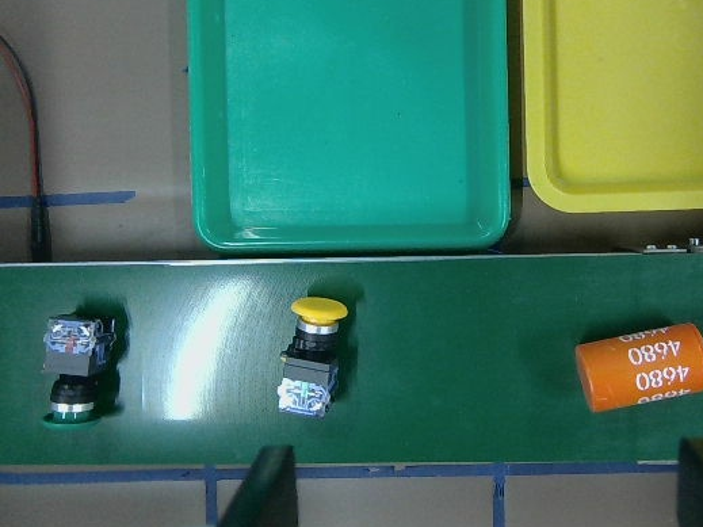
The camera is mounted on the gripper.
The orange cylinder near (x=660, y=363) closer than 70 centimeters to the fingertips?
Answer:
yes
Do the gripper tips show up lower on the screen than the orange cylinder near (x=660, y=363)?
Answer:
yes
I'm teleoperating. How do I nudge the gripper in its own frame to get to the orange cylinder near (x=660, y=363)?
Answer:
right by 14.1 centimeters, down by 6.5 centimeters and forward by 26.7 centimeters
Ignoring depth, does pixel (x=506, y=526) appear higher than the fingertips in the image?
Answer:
no
